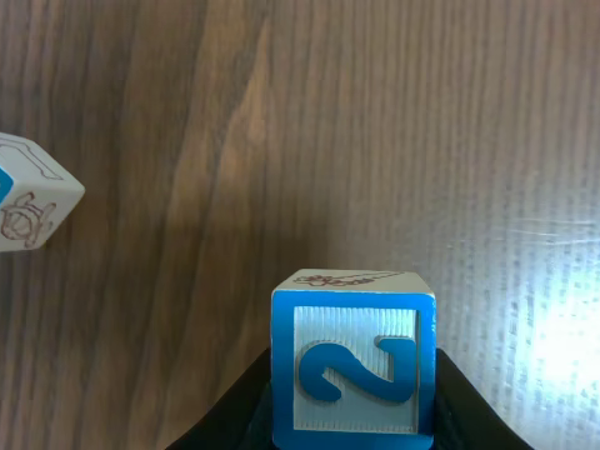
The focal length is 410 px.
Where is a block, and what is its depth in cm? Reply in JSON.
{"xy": [14, 194], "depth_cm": 12.0}
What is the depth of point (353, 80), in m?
0.143
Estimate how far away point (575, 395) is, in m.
0.140
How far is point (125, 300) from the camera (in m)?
0.148
